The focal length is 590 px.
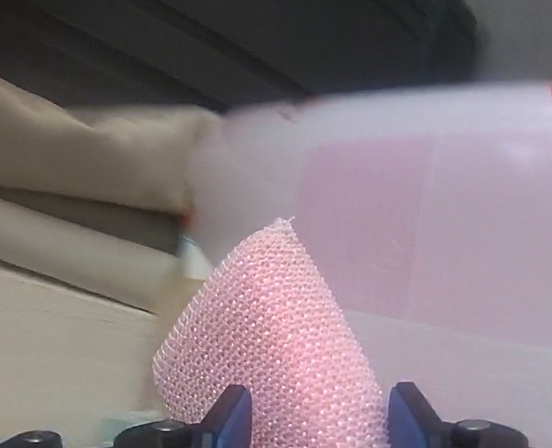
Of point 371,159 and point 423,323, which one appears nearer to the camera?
point 423,323

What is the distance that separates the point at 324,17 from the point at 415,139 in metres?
0.32

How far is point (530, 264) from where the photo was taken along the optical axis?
0.25 meters

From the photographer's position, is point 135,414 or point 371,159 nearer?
point 371,159

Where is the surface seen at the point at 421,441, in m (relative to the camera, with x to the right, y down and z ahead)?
(0.026, 0.039, 0.098)

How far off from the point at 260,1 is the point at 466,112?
30.8 centimetres

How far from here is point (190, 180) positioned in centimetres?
45.8

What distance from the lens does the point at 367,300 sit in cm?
31.9

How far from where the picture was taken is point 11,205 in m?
0.36

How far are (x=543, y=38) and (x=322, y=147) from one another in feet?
1.84

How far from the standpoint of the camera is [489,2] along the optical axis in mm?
853

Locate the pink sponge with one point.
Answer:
(288, 403)

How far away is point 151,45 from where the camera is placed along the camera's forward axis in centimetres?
47.8

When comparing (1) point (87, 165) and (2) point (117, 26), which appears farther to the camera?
(2) point (117, 26)

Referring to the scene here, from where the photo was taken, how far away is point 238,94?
536 millimetres

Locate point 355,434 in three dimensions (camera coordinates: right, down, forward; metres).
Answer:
(0.019, 0.051, 0.135)

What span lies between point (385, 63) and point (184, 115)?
29.1cm

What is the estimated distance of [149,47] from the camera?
0.48 m
